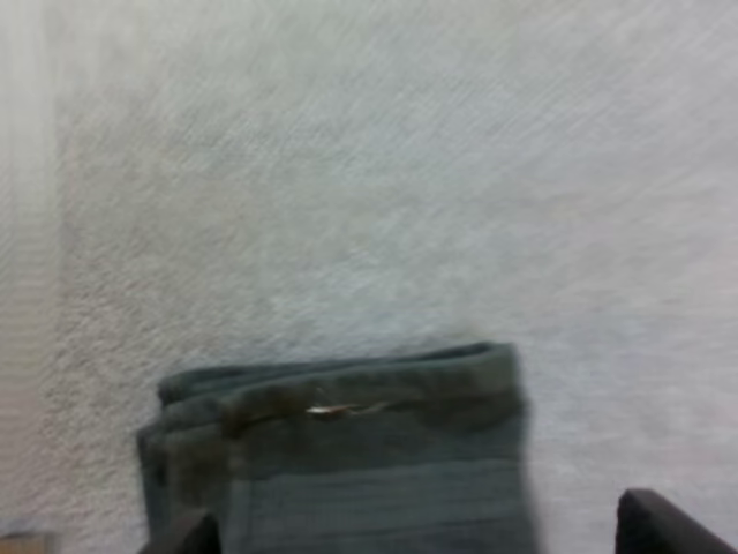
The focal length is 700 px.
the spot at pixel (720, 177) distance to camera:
12.6 inches
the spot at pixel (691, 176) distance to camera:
12.6 inches
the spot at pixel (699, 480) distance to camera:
11.9 inches
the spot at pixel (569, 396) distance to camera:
12.1 inches
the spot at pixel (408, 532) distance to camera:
10.5 inches
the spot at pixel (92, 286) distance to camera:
12.4 inches
